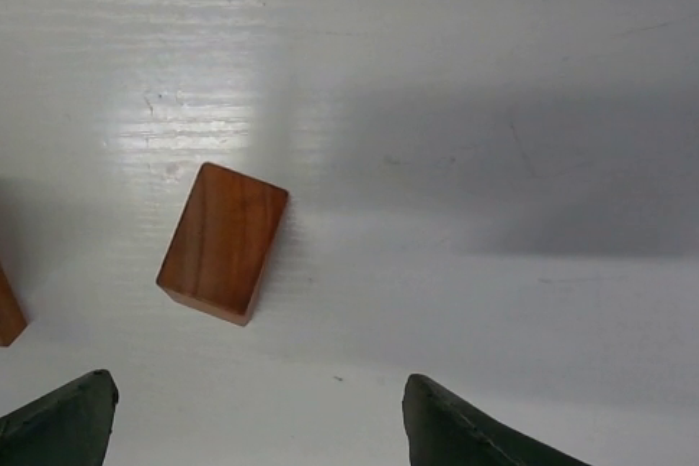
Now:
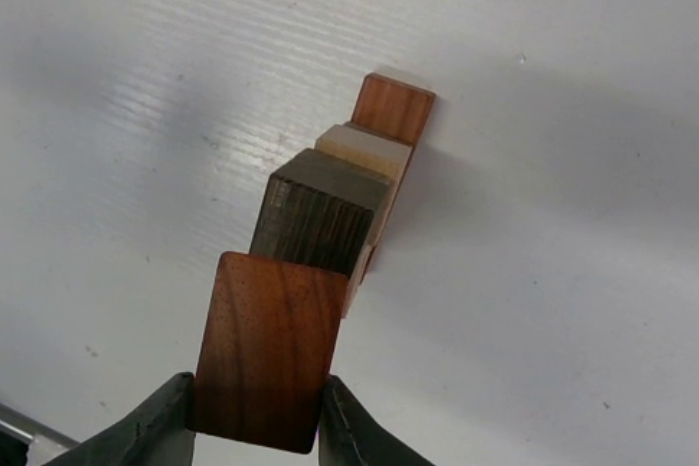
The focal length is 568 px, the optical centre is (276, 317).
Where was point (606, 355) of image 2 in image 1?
[298, 326]
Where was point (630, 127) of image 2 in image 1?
[129, 67]
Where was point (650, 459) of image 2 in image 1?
hidden
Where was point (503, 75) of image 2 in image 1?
out of view
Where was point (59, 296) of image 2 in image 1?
out of view
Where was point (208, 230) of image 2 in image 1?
out of view
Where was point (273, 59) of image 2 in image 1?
out of view
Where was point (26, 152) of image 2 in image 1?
out of view
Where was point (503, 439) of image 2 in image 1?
[270, 442]
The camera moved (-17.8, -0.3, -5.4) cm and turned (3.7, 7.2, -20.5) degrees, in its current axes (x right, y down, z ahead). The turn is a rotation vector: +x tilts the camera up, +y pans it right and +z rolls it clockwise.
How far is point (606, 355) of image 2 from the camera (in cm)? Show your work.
Same point in image 1: (298, 326)
Lens distortion: small
Corrected for the turn = (298, 326) rotated by (-3.7, -7.2, 20.5) degrees = (217, 357)
Shift in x = 217 - 606 = -389 px
Pixels from centre = 217 - 276 = -59 px
Depth = (focal length × move right - pixels from centre × move ahead) / shift = (568 × (-17.8) - (-59) × (-5.4)) / (-389) = (-10110.4 - 318.6) / (-389) = -10429 / (-389) = 26.8 cm
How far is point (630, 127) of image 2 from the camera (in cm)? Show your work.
Same point in image 1: (129, 67)
Lens distortion: small
Corrected for the turn = (129, 67) rotated by (-3.7, -7.2, 20.5) degrees = (149, 54)
Shift in x = 149 - 630 = -481 px
Pixels from centre = 149 - 276 = -127 px
Depth = (focal length × move right - pixels from centre × move ahead) / shift = (568 × (-17.8) - (-127) × (-5.4)) / (-481) = (-10110.4 - 685.8) / (-481) = -10796.2 / (-481) = 22.4 cm
